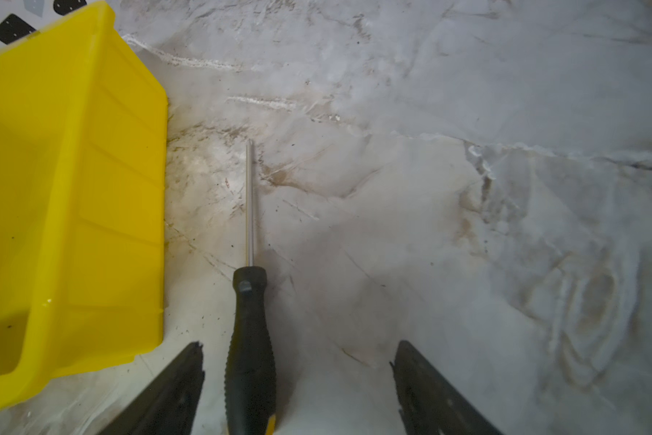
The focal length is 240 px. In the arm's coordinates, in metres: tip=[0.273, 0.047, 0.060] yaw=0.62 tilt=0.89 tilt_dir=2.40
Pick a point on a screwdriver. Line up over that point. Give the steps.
Screwdriver: at (250, 373)
Where the gripper would land: (318, 344)
Offset right in the picture ≈ -0.031 m
Offset up in the picture ≈ -0.011 m
Picture right, in the arm's axes = (cos(yaw), sin(yaw)) = (cos(0.62), sin(0.62)) = (0.814, 0.581)
Picture up, in the arm's axes = (-sin(yaw), cos(yaw)) = (-0.581, 0.814)
Move = offset right · picture right + offset up · picture up = -0.031 · (0.814, 0.581) + (-0.011) · (-0.581, 0.814) = (-0.019, -0.027) m
Target = tip + move = (0.273, 0.047) + (-0.019, -0.027) = (0.254, 0.020) m
Length of the move = √((-0.019)² + (-0.027)²) = 0.033 m
Lined up already (within 0.02 m)? 0.033 ≥ 0.02, so no
